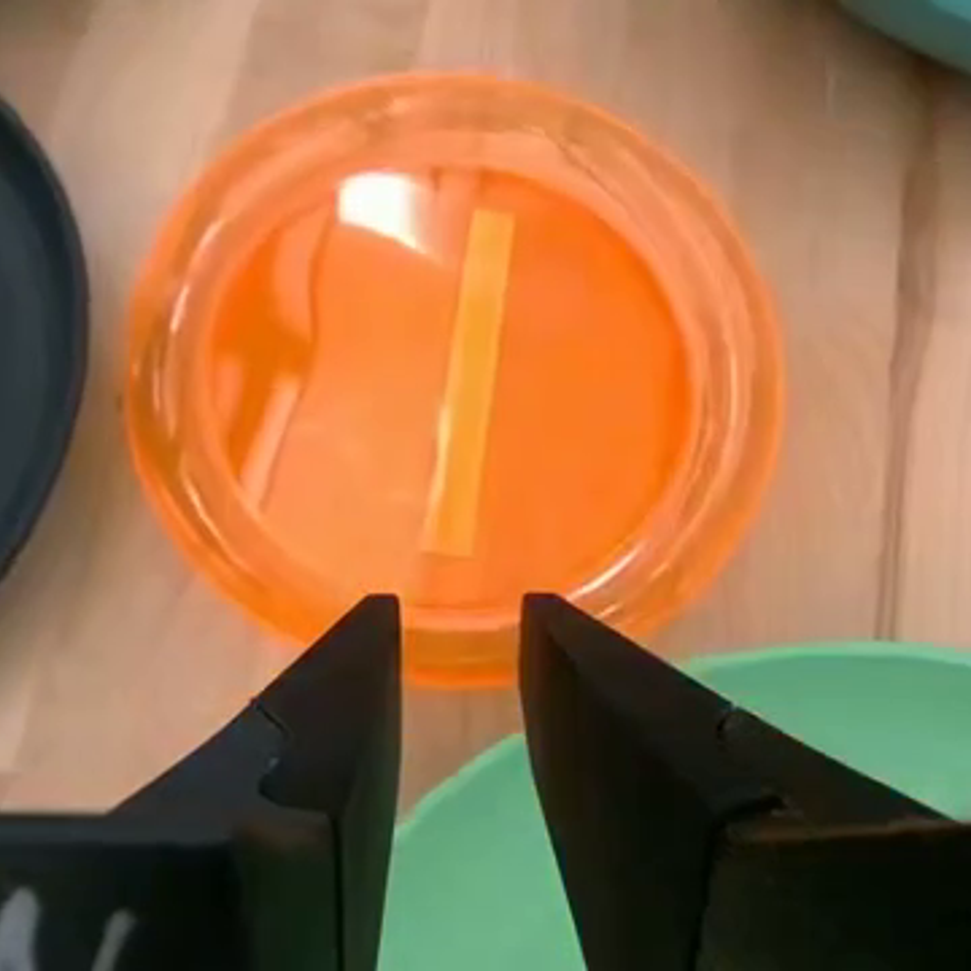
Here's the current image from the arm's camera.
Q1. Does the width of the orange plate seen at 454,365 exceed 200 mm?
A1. No.

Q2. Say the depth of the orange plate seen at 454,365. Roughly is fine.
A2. Roughly 9 in.

